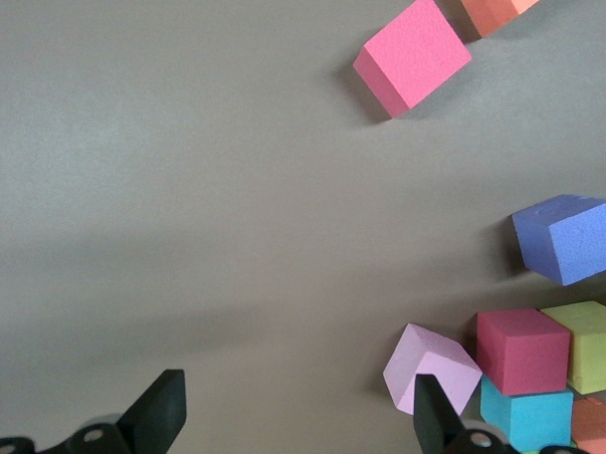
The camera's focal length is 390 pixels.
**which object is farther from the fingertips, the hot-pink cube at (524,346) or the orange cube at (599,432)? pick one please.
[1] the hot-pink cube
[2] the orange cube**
2

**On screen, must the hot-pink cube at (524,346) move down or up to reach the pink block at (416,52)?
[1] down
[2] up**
2

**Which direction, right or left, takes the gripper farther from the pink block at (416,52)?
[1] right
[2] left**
2

